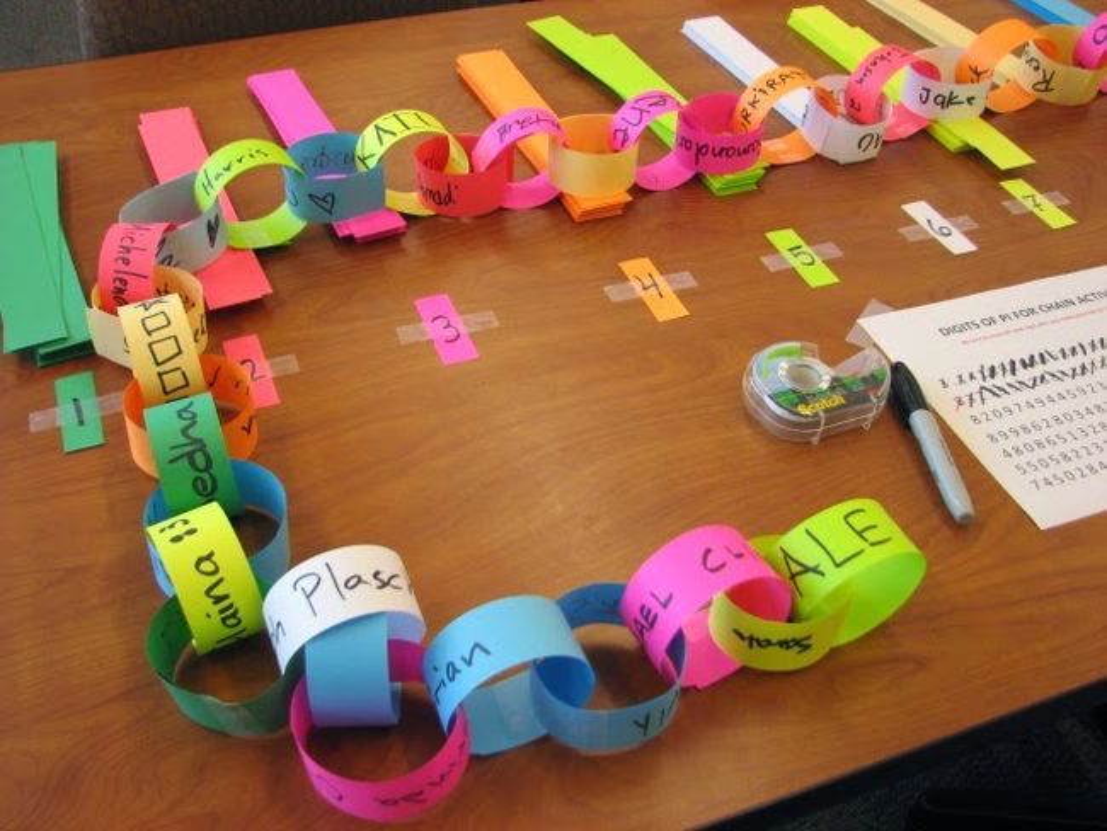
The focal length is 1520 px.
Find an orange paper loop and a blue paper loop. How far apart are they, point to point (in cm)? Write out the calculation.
Orange paper loop: at (225, 399), depth ~ 93.3 cm
Blue paper loop: at (498, 654), depth ~ 78.2 cm
Offset across the image ~ 21.8 cm
Depth offset = 93.3 - 78.2 = 15.1 cm
Total distance = sqrt(offset across the image**2 + depth offset**2) = sqrt(21.8**2 + 15.1**2) = 26.5 cm
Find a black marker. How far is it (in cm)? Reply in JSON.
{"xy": [930, 443], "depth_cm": 94.2}
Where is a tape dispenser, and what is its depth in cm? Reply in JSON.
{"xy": [814, 390], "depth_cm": 96.4}
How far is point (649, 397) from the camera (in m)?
0.972
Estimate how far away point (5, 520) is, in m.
0.863
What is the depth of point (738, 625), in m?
0.814
